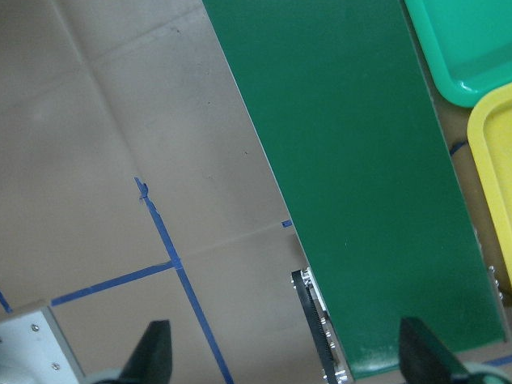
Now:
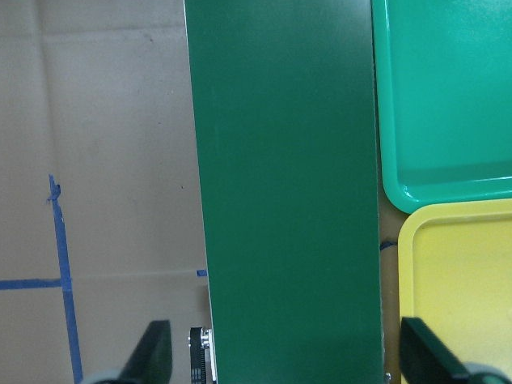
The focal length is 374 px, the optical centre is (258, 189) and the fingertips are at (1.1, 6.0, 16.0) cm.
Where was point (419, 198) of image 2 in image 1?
[478, 87]
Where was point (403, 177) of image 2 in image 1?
[455, 72]
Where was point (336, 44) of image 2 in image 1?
out of view
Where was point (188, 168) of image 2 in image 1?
[245, 133]
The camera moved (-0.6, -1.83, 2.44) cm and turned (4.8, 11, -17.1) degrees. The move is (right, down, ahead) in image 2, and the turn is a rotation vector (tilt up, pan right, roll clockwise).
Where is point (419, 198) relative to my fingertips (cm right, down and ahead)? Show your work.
Match in image 1: (478, 87)
Lens distortion: small, but the parallax is too slight for a reliable depth
Estimated depth: about 36.0 cm
Right of the camera = (x - centre x) * depth / focal length = (419 - 258) * 36.0 / 374 = 15.5 cm
Down from the camera = (y - centre y) * depth / focal length = (198 - 189) * 36.0 / 374 = 0.9 cm
Offset = (right, down, depth) - fingertips = (15.5, 0.9, 36.0) - (1.1, 6.0, 16.0) = (14.4, -5.1, 20.0) cm
Would closing now pinch that exact spot? no
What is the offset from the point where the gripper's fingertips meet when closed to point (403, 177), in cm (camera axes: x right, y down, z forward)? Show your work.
Match in image 1: (455, 72)
Lens distortion: small, but the parallax is too slight for a reliable depth
Estimated depth: about 38.1 cm
Right of the camera = (x - centre x) * depth / focal length = (403 - 258) * 38.1 / 374 = 14.8 cm
Down from the camera = (y - centre y) * depth / focal length = (177 - 189) * 38.1 / 374 = -1.2 cm
Offset = (right, down, depth) - fingertips = (14.8, -1.2, 38.1) - (1.1, 6.0, 16.0) = (13.7, -7.2, 22.1) cm
Would closing now pinch that exact spot? no
